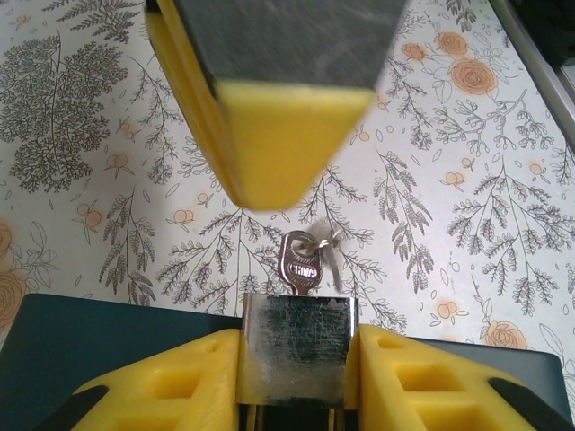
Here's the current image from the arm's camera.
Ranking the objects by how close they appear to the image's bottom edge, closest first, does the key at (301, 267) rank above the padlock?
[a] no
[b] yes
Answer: a
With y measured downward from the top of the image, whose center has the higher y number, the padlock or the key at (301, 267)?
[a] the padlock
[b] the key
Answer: a
